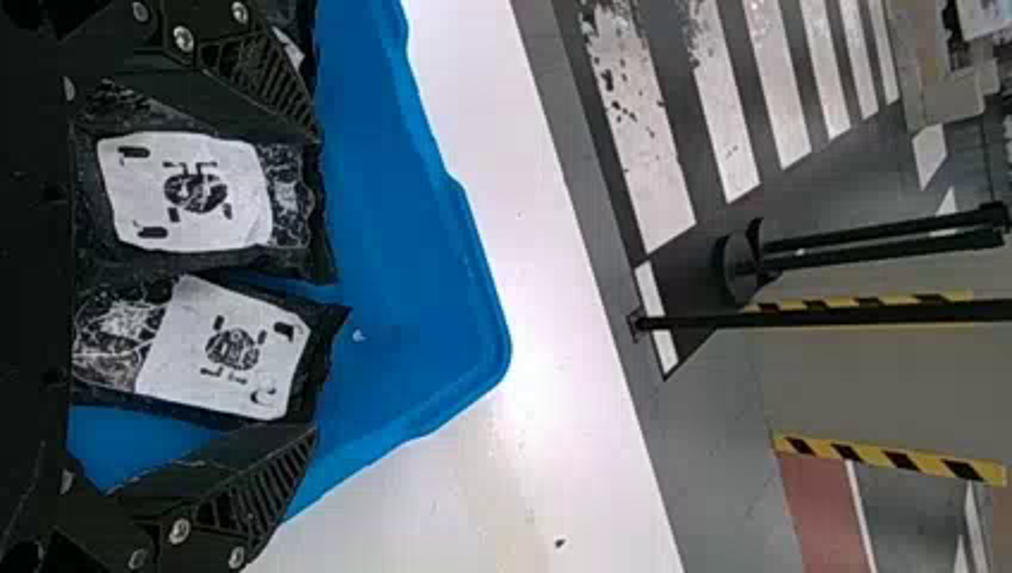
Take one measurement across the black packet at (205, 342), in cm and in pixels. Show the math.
True size ≈ 6.7 cm
Endpoints: (192, 422), (217, 280)
Size in pixels = √((217 - 192)² + (422 - 280)²) = 144 px
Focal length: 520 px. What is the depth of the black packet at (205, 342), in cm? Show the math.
Distance from the camera = focal length × true size / size in pixels = 520 × 6.7 / 144 = 24.2 cm
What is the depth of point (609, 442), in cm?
47.7
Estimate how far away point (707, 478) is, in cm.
203.1
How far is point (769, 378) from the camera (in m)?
2.32
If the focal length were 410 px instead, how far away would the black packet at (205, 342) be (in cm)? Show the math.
Distance from the camera = focal length × true size / size in pixels = 410 × 6.7 / 144 = 19.1 cm
